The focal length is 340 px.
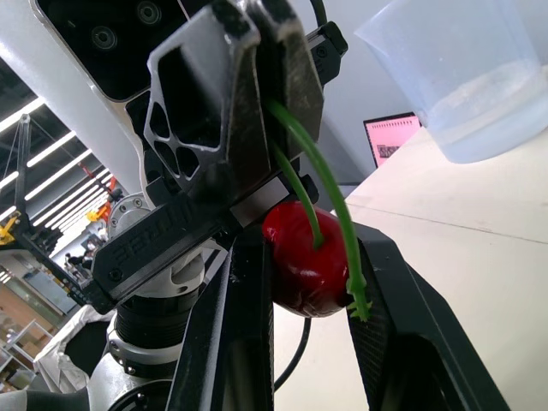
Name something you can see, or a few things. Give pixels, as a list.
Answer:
- green stem (339, 210)

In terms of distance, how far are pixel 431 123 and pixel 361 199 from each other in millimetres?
191

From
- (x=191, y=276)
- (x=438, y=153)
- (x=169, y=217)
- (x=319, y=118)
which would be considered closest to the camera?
(x=319, y=118)

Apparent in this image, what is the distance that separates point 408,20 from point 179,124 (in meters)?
0.478

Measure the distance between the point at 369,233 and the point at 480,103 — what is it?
0.476 m

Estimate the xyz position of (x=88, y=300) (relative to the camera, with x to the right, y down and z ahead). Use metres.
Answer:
(-0.054, 0.027, 0.096)

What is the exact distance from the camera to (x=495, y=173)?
436 millimetres

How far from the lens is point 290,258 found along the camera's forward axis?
7.4 centimetres

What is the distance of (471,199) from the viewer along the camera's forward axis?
1.398ft

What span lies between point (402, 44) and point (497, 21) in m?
0.112

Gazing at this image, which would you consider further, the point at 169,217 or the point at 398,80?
the point at 398,80

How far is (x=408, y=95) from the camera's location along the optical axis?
0.511 m

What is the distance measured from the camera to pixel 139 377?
22.9cm

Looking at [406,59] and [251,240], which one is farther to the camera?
[406,59]

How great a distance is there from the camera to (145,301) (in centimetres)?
21.4

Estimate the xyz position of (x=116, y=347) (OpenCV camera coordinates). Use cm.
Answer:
(-10.8, 9.7, 22.9)

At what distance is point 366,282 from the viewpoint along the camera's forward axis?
0.219 feet

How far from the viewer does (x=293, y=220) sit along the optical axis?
3.08 inches
